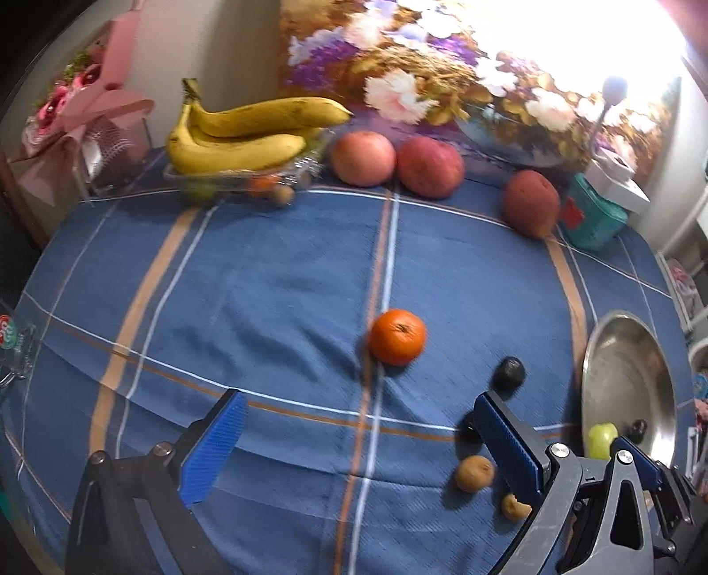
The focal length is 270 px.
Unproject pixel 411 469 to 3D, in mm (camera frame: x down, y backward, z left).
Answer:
(108, -159, -36)

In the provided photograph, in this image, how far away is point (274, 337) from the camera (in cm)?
19.9

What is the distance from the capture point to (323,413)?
17.6 cm

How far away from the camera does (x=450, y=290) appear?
0.228 meters

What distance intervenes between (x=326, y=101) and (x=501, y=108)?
0.711ft

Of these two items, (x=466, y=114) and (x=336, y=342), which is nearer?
(x=336, y=342)

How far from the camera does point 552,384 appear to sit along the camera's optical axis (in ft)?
0.622

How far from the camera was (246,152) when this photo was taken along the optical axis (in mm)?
219

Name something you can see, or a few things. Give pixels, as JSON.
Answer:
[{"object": "pink bouquet", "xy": [84, 111]}, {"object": "glass mug", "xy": [13, 341]}]

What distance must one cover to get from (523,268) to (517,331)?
7.9 cm

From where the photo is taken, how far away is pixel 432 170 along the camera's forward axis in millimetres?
256

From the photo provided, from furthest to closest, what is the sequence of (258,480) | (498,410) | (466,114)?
1. (466,114)
2. (258,480)
3. (498,410)

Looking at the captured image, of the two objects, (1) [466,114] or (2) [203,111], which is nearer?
(2) [203,111]

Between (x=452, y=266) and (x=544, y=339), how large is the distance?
0.373 ft

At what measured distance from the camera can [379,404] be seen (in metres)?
0.181

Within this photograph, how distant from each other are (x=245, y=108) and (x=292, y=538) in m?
0.388

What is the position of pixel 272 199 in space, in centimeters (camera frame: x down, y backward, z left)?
(-11.8, -26.0, 9.1)

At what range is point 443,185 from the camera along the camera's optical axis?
26.5cm
